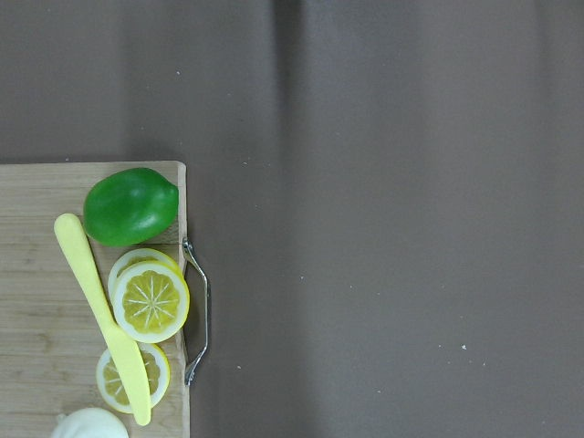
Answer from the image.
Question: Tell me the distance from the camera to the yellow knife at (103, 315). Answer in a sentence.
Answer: The depth is 320 millimetres.

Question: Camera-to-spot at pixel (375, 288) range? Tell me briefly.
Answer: Roughly 329 millimetres from the viewpoint.

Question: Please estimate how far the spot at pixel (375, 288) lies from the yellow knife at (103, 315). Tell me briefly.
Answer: Estimated: 209 millimetres.

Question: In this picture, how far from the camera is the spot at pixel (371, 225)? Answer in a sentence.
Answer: I'd say 329 millimetres.

